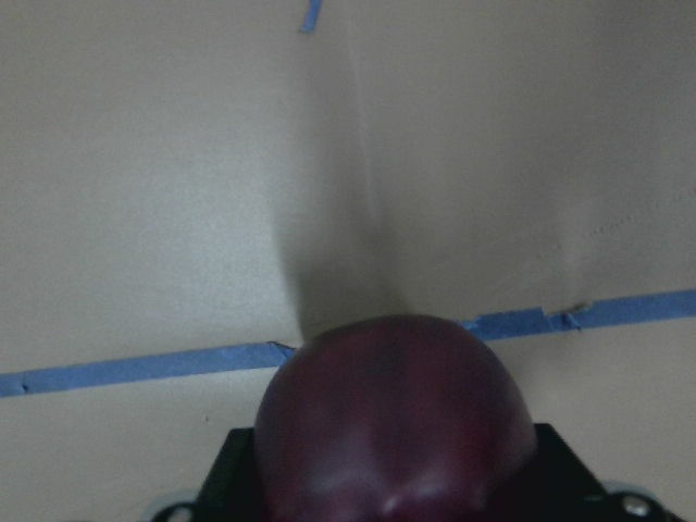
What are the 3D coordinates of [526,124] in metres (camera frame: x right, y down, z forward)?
(0.051, -0.040, 0.147)

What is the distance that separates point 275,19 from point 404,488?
0.125 metres

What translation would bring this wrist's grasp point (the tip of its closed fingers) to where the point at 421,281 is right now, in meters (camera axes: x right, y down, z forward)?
(0.012, -0.051, 0.006)

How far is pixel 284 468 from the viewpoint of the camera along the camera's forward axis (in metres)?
0.113

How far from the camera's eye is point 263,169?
0.157m

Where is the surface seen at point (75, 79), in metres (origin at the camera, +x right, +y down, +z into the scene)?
(-0.083, -0.055, 0.152)

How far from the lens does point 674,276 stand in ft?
0.523

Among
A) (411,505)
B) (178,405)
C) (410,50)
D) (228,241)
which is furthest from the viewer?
(178,405)

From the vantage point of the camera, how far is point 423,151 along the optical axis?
152 millimetres

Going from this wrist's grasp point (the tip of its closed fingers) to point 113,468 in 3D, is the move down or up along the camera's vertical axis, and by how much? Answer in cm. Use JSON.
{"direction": "down", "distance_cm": 2.5}

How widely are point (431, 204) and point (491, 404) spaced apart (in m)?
0.066

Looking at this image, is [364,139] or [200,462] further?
[200,462]

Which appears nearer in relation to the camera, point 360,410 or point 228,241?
point 360,410

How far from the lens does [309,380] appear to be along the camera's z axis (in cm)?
12.2

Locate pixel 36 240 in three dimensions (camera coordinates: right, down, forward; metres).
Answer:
(-0.106, -0.007, 0.171)

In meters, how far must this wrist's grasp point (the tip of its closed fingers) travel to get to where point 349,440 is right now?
0.058

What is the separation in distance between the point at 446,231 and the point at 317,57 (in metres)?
0.065

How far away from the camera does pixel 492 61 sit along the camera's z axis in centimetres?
14.2

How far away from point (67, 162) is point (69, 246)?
1.13 inches

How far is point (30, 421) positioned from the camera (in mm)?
198

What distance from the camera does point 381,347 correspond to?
12.5 cm

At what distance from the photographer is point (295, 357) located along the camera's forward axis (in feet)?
0.446

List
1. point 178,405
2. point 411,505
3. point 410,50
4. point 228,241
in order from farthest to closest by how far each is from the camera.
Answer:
point 178,405
point 228,241
point 410,50
point 411,505

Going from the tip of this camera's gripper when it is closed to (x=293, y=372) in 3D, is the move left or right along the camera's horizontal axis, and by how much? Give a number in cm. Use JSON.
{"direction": "left", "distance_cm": 2.6}

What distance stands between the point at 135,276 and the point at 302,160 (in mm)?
71

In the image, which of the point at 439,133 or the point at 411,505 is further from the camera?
the point at 439,133
